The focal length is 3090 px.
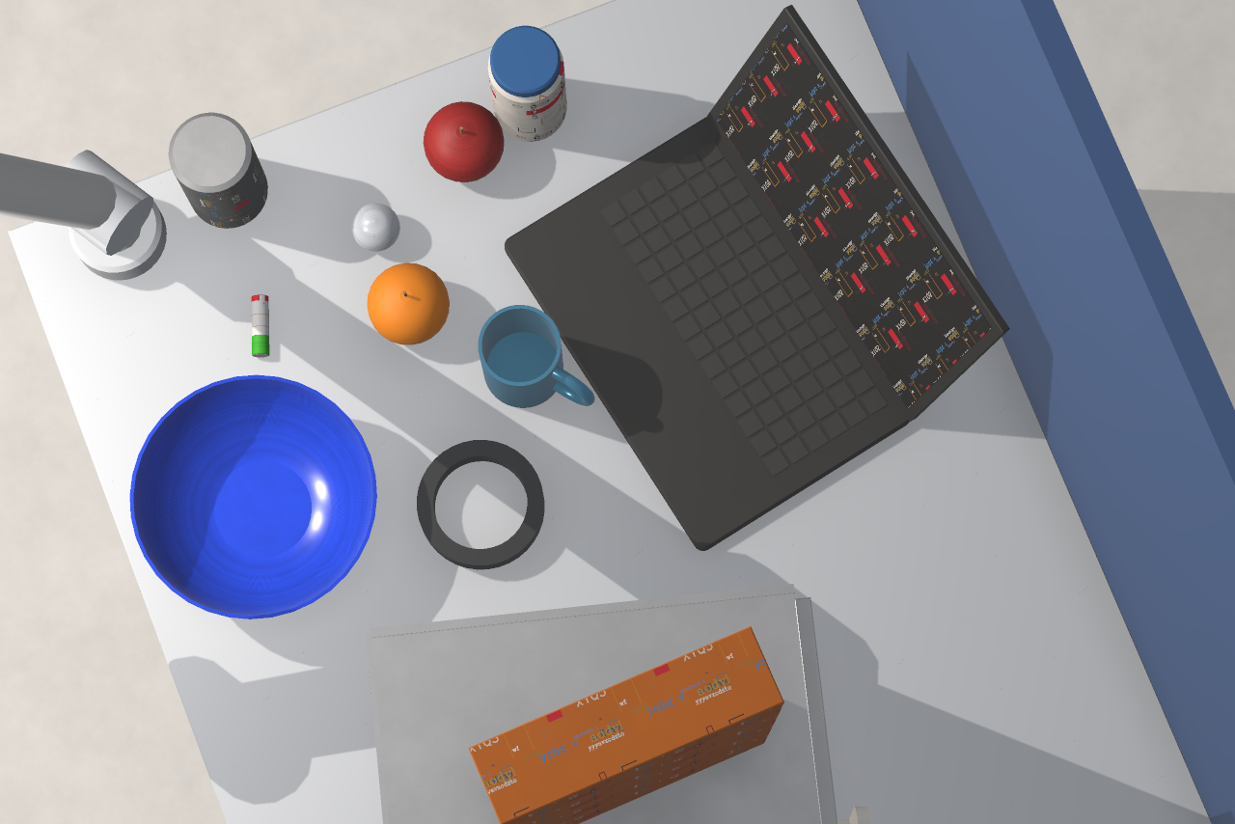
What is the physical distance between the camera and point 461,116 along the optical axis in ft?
8.258

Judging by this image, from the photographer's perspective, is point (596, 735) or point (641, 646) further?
point (641, 646)

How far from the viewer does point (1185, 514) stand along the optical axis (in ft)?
7.076

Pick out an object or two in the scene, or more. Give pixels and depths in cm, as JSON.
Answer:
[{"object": "can", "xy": [218, 170], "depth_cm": 244.5}]

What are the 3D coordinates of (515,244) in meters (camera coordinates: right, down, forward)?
(-0.084, -0.138, 2.545)

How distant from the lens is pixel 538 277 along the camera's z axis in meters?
2.540

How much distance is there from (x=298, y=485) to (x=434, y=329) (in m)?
0.169

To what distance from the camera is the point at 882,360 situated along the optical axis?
2508 millimetres

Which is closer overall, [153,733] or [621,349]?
[621,349]

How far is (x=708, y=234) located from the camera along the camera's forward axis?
2.545 m

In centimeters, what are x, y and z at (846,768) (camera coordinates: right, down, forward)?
(18.4, 28.6, 247.4)

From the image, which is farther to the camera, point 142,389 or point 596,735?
point 142,389

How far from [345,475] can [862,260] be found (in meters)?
0.450

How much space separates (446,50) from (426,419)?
3.461 feet

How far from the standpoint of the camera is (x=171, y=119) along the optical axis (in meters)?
3.485

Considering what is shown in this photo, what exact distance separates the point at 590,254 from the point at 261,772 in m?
0.499

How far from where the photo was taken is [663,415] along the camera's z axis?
8.259 ft

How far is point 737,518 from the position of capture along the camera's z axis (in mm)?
2501
